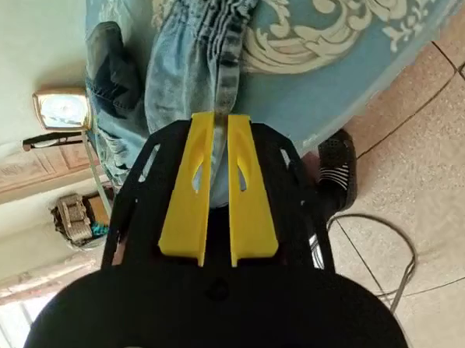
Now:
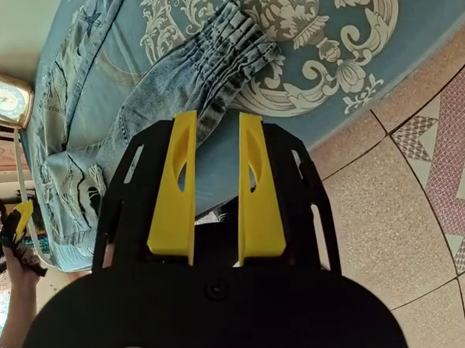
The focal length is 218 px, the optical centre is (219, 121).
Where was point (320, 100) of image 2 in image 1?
[350, 38]
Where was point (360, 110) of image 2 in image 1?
[414, 43]
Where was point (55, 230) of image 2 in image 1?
hidden
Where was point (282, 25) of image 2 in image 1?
out of view
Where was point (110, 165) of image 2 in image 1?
hidden
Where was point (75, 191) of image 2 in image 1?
hidden
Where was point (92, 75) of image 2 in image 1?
hidden
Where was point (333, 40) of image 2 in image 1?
out of view
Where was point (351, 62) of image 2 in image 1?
out of view
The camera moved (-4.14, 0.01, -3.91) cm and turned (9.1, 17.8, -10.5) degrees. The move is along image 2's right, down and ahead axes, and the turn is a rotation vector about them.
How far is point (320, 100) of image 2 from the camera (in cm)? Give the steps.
Match in image 1: (350, 38)
Lens distortion: too large to triangulate
Depth ≈ 16.9 cm
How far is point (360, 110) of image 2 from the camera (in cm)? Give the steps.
Match in image 1: (414, 43)
Lens distortion: too large to triangulate
Depth ≈ 18.5 cm
